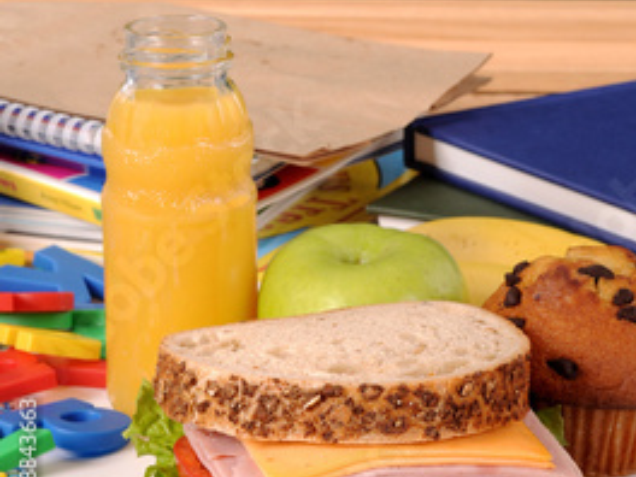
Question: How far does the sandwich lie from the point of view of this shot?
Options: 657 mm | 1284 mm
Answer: 657 mm

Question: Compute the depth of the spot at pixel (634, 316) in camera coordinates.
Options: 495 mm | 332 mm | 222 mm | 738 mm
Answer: 738 mm

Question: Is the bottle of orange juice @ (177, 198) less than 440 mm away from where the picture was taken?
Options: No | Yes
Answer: No

